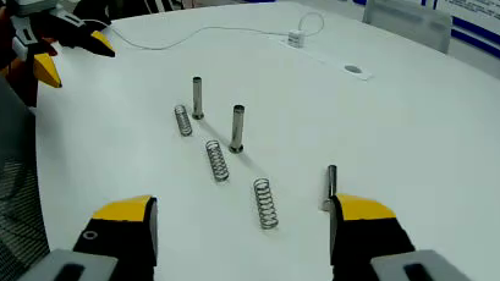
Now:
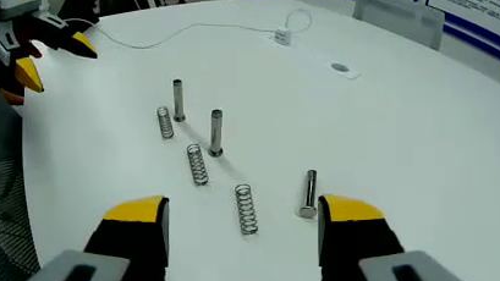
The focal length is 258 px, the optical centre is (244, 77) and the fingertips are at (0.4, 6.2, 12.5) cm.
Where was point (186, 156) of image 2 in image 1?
[205, 153]
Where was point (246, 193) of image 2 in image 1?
[264, 187]
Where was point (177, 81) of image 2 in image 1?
[197, 78]
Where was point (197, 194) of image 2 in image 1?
[217, 190]
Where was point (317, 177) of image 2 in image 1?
[337, 173]
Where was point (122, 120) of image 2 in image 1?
[140, 117]
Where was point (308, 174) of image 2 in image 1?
[329, 169]
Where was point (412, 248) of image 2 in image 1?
[423, 247]
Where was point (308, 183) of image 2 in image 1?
[329, 178]
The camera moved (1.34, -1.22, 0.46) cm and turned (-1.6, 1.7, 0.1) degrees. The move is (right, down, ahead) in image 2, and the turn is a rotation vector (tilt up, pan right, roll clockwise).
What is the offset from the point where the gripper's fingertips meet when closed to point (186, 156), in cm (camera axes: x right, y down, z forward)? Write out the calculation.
Match in image 1: (205, 153)
Lens distortion: too large to triangulate
Depth by eye ~ 28.1 cm
Right of the camera ~ -6.6 cm
Down from the camera ~ 9.1 cm
From the fingertips = (right, down, depth) - fingertips = (-6.6, 9.1, 28.1) - (0.4, 6.2, 12.5) = (-7.0, 2.9, 15.6) cm
Between the fingers? no
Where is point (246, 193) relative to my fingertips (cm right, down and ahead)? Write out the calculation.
Match in image 1: (264, 187)
Lens distortion: small
Corrected for the turn = (264, 187) rotated by (1.6, -1.7, -0.1) degrees = (256, 178)
Disparity in y = 178 - 193 = -15 px
Pixels from centre = 178 - 77 = 101 px
Depth = (focal length * move down - pixels from centre * move ahead) / disparity = (258 * (-1.22) - 101 * 0.46) / (-15) = (-314.76 - 46.46) / (-15) = -361.22 / (-15) = 24.1 cm
Right of the camera ~ 0.2 cm
Down from the camera ~ 11.6 cm
From the fingertips = (right, down, depth) - fingertips = (0.2, 11.6, 24.1) - (0.4, 6.2, 12.5) = (-0.2, 5.4, 11.6) cm
Between the fingers? no
